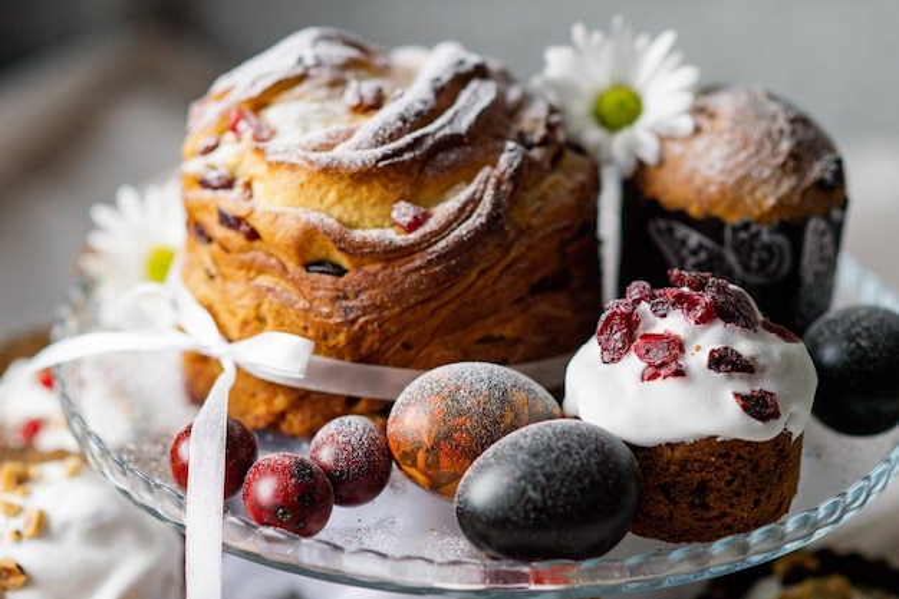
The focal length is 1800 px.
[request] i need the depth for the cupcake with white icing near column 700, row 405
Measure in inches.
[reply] 21.0 in
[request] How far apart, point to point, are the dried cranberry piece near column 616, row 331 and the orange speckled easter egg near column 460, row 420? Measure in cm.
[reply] 5.5 cm
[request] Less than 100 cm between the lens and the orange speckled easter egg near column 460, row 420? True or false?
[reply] true
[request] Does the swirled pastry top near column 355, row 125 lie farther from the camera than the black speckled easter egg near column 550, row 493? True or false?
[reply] true
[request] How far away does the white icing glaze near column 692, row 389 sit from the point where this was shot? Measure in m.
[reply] 0.535 m
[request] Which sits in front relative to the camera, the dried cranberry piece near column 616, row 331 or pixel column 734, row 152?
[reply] the dried cranberry piece near column 616, row 331
